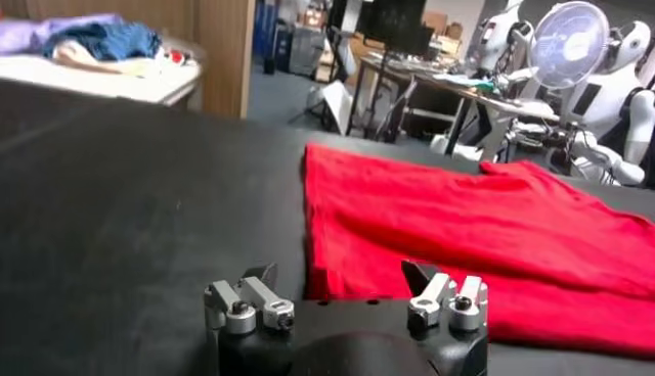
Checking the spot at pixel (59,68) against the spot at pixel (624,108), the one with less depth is the spot at pixel (59,68).
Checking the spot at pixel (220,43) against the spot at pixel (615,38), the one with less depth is the spot at pixel (220,43).
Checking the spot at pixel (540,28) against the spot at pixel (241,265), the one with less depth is the spot at pixel (241,265).
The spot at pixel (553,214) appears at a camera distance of 45.4 cm.
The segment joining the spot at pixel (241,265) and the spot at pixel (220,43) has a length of 95.7 cm.
